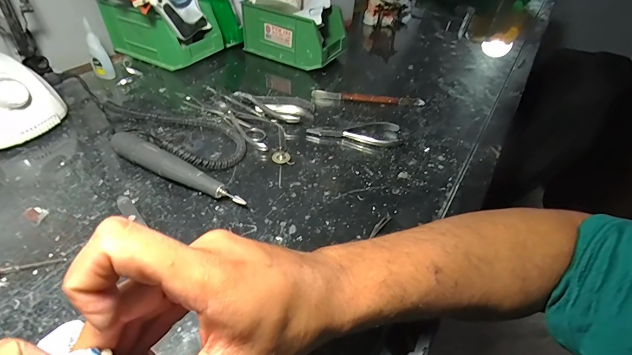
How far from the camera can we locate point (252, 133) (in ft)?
1.431

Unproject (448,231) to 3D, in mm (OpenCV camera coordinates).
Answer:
(99, 41, 250)

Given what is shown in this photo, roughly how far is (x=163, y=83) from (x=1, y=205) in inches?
10.69

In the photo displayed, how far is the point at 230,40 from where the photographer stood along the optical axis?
2.039 ft

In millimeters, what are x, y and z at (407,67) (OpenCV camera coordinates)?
(173, -209, 636)

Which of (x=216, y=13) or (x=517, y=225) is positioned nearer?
(x=517, y=225)

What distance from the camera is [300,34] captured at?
55.8 centimetres

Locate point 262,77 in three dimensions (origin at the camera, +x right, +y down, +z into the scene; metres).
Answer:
(-0.104, -0.194, 0.652)

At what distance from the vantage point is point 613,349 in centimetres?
21.9

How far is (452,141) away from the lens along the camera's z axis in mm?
456

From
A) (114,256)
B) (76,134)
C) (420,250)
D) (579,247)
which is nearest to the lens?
(114,256)

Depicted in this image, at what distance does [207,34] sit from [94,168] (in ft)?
1.073

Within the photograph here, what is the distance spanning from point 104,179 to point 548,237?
16.55 inches

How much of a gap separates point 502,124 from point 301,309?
0.472m

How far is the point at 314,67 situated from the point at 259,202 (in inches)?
12.49

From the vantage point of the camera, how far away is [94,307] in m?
0.135

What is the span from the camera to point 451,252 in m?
0.234

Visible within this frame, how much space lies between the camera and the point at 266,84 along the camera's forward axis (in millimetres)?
657

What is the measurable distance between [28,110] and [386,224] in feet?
1.385

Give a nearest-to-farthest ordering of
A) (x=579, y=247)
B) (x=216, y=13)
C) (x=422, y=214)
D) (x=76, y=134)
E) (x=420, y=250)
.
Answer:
(x=420, y=250)
(x=579, y=247)
(x=422, y=214)
(x=76, y=134)
(x=216, y=13)

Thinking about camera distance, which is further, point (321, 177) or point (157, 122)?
point (157, 122)

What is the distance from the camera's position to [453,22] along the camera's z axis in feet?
4.426
